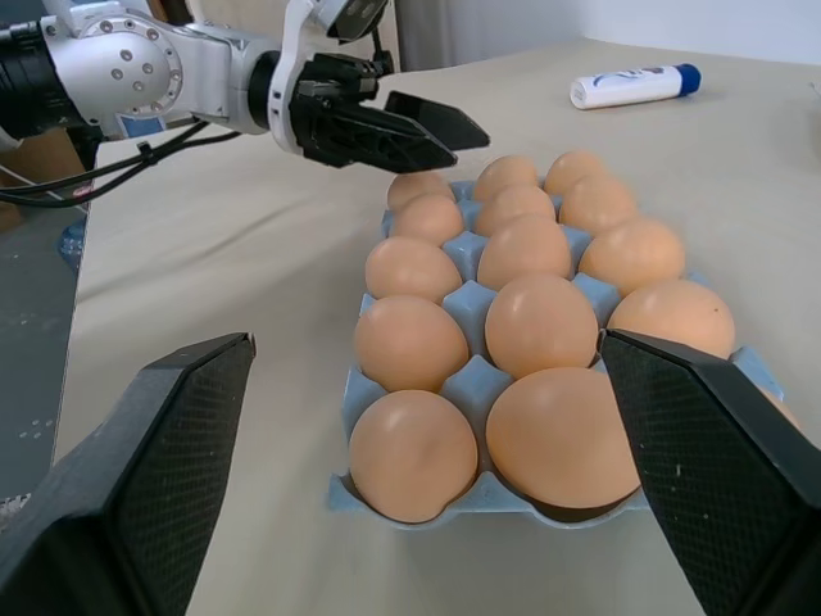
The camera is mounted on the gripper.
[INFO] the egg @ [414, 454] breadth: 4.0cm
